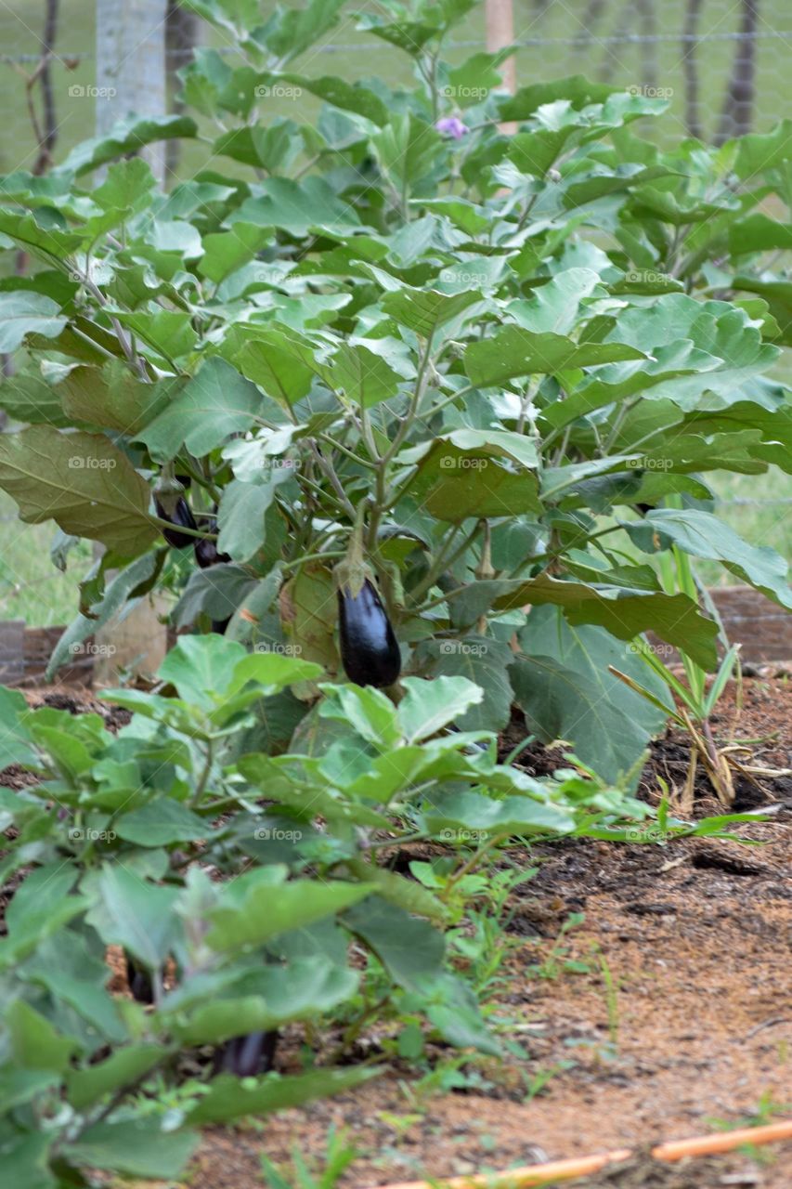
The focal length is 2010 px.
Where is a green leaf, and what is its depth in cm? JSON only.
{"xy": [623, 612], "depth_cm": 225.9}
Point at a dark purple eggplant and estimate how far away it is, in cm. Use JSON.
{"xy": [368, 639], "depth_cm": 209.5}
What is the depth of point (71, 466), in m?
2.298
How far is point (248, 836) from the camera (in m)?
1.828
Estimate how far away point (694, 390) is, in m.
2.201
